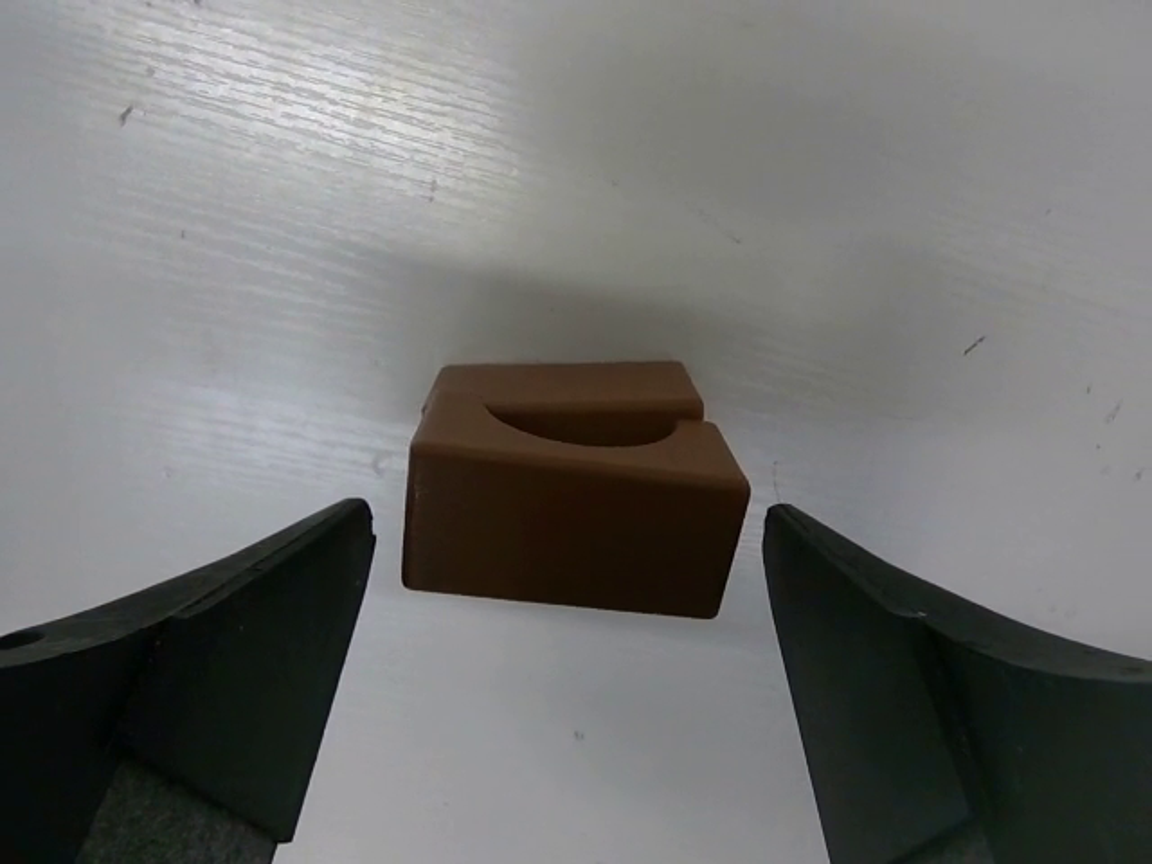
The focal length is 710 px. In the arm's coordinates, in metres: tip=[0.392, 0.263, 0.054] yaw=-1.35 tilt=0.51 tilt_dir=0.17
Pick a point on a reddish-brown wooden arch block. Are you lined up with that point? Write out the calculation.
Reddish-brown wooden arch block: at (582, 485)
Where the gripper would land: (564, 517)
Gap right in the picture ~ 0.003 m
Gap up in the picture ~ 0.018 m
Picture right, in the arm's axes = (cos(yaw), sin(yaw)) = (cos(-1.35), sin(-1.35)) = (0.219, -0.976)
Picture up, in the arm's axes = (-sin(yaw), cos(yaw)) = (0.976, 0.219)
Move = gap right * picture right + gap up * picture up = 0.003 * (0.219, -0.976) + 0.018 * (0.976, 0.219) = (0.018, 0.001) m
New position = tip + move = (0.392, 0.263) + (0.018, 0.001) = (0.410, 0.264) m
Distance to move = sqrt(0.018**2 + 0.001**2) = 0.018 m
Lined up (within 0.02 m)? 0.018 < 0.02, so yes
